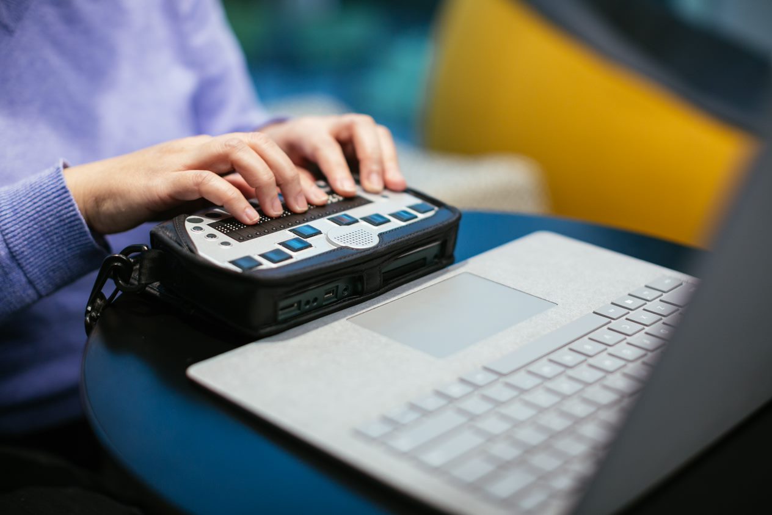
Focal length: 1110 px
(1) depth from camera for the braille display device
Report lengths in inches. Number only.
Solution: 24.0
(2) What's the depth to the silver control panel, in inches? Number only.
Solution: 25.2
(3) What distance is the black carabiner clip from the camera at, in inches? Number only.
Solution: 25.2
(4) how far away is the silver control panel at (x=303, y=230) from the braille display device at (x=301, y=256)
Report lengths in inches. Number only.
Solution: 1.3
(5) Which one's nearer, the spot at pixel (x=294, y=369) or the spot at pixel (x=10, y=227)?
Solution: spot at pixel (x=294, y=369)
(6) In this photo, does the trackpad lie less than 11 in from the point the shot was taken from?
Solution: nope
